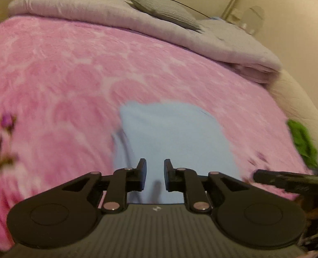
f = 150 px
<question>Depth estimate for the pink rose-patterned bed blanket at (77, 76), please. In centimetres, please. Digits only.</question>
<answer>29.8</answer>
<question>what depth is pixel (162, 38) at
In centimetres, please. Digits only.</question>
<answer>66.9</answer>
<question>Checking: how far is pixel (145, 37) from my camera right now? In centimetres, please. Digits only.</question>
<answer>62.4</answer>
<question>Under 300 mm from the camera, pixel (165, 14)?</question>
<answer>nope</answer>
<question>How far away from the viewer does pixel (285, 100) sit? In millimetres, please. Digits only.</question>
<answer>876</answer>
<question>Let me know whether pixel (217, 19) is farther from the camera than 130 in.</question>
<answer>nope</answer>
